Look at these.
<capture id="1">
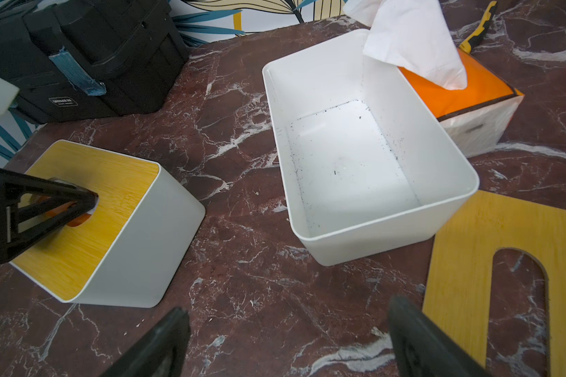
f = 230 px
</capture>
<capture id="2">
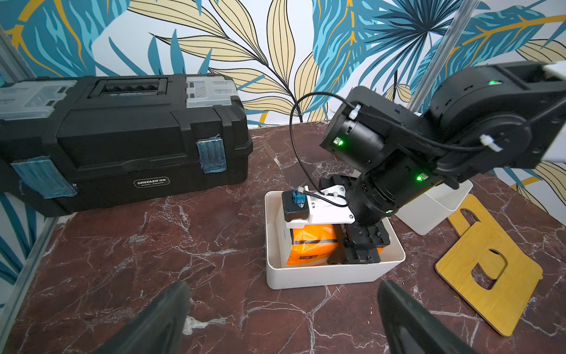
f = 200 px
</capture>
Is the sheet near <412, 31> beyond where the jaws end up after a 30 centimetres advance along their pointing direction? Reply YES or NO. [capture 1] NO
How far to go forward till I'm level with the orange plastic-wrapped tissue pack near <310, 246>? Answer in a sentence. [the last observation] Along the tool axis, the orange plastic-wrapped tissue pack near <310, 246> sits beyond the tool tip by 14.5 centimetres.
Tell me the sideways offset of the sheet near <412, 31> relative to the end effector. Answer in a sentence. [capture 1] Centering the tool tip on the sheet near <412, 31> calls for a sideways translation of 10.3 centimetres right.
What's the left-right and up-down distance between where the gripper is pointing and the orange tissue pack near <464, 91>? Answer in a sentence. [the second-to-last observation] The alignment correction needed for the orange tissue pack near <464, 91> in the gripper's own frame is 15.5 centimetres right and 5.9 centimetres up.
